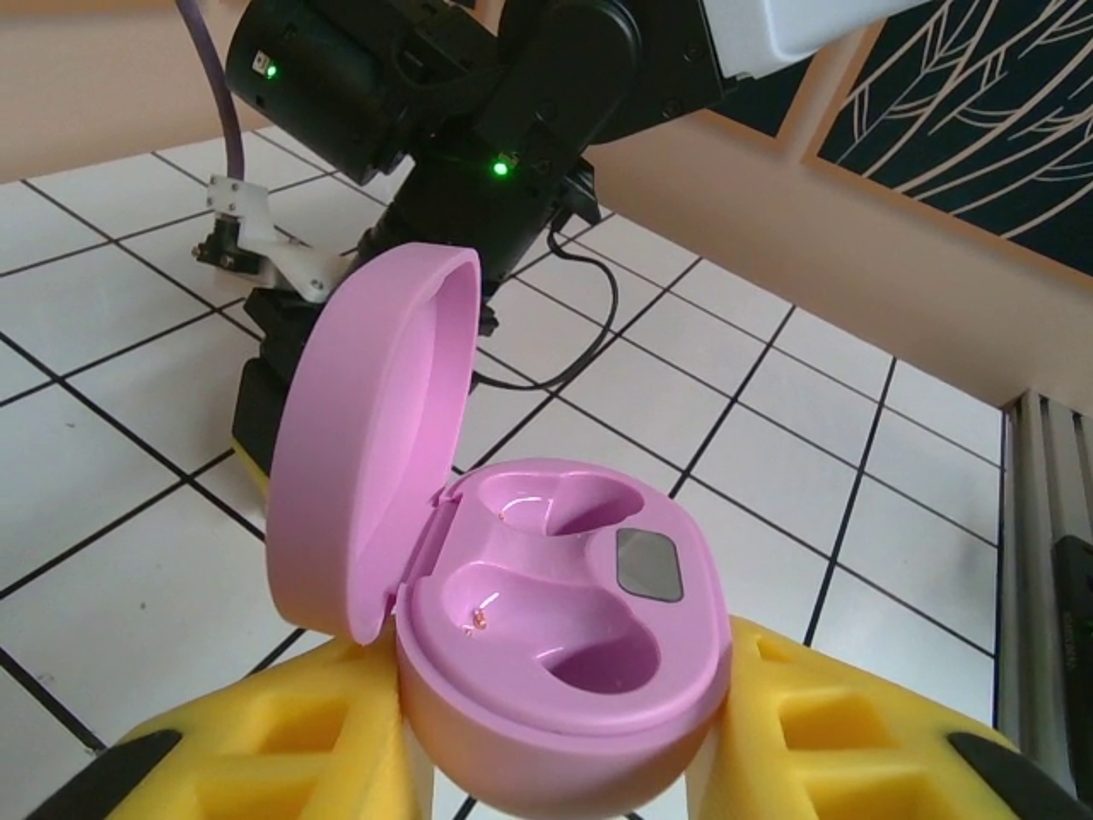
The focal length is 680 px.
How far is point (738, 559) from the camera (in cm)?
38.5
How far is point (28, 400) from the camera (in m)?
0.34
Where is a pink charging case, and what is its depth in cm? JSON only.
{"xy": [552, 590], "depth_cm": 8.2}
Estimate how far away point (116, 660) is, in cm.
26.5
